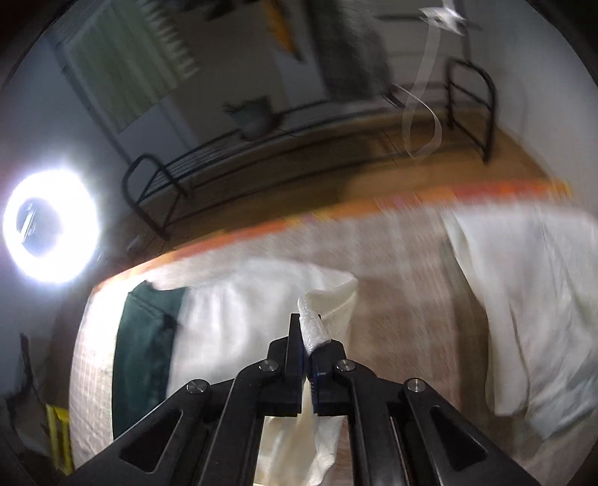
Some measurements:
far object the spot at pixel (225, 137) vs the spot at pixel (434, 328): spot at pixel (225, 137)
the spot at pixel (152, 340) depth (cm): 24.3
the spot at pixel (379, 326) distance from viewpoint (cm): 17.4
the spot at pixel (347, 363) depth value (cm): 8.0
